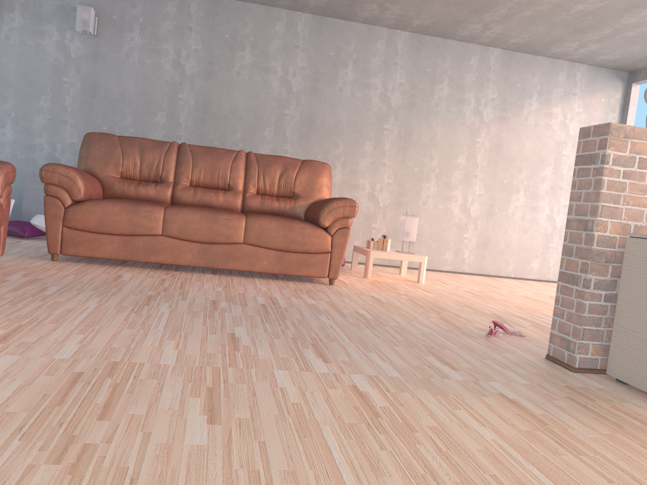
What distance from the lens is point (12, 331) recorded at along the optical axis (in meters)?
2.02

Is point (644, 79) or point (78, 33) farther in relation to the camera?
point (644, 79)

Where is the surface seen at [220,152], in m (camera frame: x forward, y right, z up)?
(4.66, -0.85, 0.75)

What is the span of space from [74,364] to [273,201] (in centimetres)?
294

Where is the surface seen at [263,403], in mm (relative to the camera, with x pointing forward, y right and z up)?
(1605, -171, -461)

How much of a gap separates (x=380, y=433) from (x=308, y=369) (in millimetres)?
538

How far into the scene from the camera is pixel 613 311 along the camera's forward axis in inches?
94.1

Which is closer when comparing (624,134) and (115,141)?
(624,134)

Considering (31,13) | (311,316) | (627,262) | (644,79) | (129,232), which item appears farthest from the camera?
(644,79)

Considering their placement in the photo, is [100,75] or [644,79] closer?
[100,75]

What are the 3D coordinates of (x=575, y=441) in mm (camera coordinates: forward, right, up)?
(1590, 716, -564)

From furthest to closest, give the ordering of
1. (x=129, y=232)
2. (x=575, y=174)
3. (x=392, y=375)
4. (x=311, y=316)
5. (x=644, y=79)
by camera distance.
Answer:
1. (x=644, y=79)
2. (x=129, y=232)
3. (x=311, y=316)
4. (x=575, y=174)
5. (x=392, y=375)

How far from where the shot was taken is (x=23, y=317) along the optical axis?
2.24 meters

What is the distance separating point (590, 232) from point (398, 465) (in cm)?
153

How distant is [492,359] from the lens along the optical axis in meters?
2.44

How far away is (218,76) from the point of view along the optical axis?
552 centimetres

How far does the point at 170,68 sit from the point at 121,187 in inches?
65.1

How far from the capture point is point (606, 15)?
4.80m

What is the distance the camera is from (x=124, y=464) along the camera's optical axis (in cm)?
117

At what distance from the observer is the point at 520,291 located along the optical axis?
516cm

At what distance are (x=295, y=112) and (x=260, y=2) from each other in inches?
43.3

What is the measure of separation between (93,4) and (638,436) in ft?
18.0

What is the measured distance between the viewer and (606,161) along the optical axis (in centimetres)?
232
